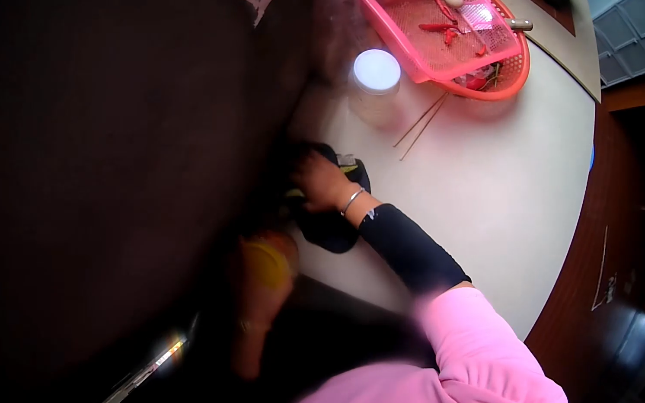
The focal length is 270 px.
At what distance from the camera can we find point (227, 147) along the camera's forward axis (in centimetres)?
30.8

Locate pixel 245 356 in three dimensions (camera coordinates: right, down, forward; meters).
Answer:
(-0.107, 0.219, 0.316)

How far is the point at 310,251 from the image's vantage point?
20.56 inches

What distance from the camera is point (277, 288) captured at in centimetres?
37.1

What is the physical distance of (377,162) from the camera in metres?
0.52

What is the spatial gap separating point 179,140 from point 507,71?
0.64m

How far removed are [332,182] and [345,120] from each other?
0.474 feet

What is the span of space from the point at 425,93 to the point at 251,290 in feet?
1.62

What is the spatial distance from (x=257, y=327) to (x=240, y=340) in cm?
3.2

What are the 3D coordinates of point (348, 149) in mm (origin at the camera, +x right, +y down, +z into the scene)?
(52, -102, 516)

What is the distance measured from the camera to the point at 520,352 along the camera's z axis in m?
0.15

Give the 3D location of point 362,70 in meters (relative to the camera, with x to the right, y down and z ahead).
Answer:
(0.060, -0.193, 0.355)

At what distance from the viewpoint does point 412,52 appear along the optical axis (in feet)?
1.03

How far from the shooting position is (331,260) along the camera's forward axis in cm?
51.6

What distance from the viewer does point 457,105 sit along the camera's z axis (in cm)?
49.5

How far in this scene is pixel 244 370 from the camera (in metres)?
0.31

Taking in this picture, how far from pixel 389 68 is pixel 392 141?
18.2 centimetres

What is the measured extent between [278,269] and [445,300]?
235mm
